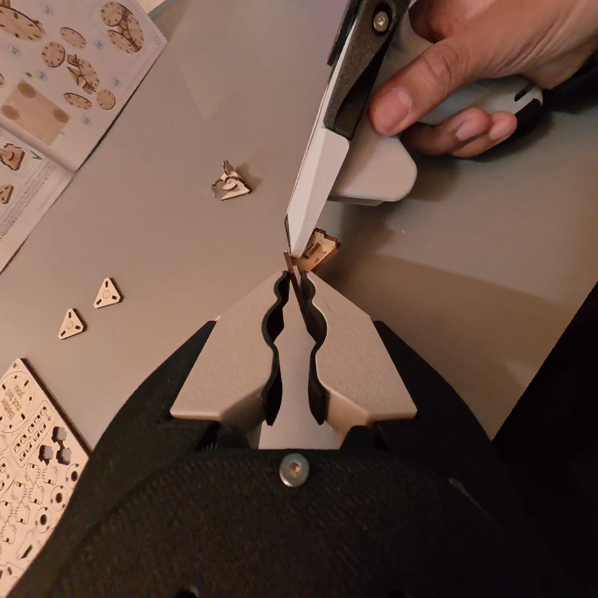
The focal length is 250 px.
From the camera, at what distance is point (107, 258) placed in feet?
0.795

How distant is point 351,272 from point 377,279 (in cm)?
1.9

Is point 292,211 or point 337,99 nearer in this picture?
point 337,99

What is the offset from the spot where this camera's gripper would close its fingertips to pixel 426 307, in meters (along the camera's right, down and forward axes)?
(0.083, 0.020, 0.011)

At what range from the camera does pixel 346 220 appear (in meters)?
0.189

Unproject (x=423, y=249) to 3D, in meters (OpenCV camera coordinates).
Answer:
(0.085, -0.034, 0.171)

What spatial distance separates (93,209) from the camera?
261mm

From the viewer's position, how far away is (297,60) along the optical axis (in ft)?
0.760

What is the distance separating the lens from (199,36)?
273mm

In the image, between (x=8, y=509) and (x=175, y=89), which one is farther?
(x=175, y=89)

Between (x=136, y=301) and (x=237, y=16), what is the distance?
1.025 ft

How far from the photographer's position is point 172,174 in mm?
243

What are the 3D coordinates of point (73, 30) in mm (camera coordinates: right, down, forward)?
(-213, -255, 238)

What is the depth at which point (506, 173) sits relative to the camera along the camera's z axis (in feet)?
0.549

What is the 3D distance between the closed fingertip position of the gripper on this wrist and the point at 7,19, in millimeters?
338

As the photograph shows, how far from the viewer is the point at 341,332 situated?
0.091 m

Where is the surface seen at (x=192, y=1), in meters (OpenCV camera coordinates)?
(-0.122, -0.340, 0.287)

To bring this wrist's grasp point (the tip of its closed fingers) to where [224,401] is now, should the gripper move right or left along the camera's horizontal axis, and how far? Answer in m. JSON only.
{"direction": "left", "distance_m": 0.020}

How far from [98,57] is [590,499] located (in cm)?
49.6

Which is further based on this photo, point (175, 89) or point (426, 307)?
point (175, 89)

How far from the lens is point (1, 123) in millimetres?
234

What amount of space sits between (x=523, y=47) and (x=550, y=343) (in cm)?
14.5

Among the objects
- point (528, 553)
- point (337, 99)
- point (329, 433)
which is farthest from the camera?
point (329, 433)

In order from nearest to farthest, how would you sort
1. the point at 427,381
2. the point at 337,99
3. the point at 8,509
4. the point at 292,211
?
the point at 427,381
the point at 337,99
the point at 292,211
the point at 8,509

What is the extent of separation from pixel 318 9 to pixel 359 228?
0.753 ft

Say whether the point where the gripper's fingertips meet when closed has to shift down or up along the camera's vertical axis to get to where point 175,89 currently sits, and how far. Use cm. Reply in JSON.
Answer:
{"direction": "up", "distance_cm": 20.7}

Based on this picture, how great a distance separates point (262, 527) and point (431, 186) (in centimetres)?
20.7
